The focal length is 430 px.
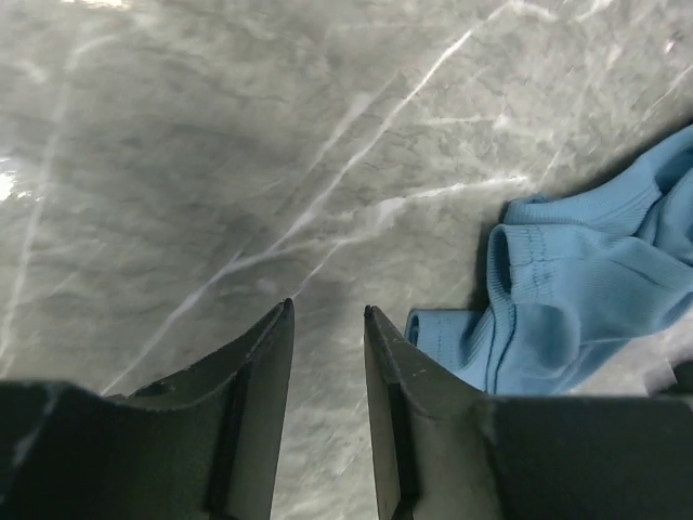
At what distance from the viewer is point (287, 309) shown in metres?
0.140

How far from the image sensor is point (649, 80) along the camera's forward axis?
8.76 inches

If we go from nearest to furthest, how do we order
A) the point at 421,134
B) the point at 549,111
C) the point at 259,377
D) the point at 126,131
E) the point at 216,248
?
the point at 259,377 < the point at 126,131 < the point at 216,248 < the point at 421,134 < the point at 549,111

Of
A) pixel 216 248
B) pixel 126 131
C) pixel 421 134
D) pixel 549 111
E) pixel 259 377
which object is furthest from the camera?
pixel 549 111

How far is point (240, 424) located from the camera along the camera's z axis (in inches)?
3.16

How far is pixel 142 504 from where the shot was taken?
0.165 feet

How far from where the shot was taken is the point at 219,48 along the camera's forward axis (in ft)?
0.394

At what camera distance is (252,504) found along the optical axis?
9.3cm

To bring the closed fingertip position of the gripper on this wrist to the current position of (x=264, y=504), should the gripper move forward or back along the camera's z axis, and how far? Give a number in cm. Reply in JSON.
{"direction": "back", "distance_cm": 4.3}

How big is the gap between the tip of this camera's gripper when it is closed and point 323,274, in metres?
0.023

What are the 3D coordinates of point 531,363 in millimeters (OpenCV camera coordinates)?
(99, 54, 225)

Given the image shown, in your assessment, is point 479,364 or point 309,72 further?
point 479,364

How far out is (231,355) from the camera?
0.310 feet

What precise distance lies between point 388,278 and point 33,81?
13.7cm

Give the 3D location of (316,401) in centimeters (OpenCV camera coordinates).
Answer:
(-1.3, 6.4, 19.4)

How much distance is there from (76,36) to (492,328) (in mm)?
196

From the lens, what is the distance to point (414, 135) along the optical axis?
164 mm

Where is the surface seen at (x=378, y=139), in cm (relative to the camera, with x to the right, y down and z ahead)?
(1.2, -4.6, 15.7)

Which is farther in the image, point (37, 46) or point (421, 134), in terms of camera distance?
point (421, 134)

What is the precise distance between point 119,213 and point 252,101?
0.052 meters

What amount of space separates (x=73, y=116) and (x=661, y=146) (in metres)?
0.276

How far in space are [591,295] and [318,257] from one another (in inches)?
5.57

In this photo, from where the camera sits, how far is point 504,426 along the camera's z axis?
0.106ft

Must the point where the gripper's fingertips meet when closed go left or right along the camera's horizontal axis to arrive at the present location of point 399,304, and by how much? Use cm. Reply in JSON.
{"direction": "right", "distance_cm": 3.1}

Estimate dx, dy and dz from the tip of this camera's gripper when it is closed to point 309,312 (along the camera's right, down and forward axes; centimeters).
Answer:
(-0.9, 0.2, 2.3)

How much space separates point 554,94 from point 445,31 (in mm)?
72

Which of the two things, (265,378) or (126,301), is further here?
(126,301)
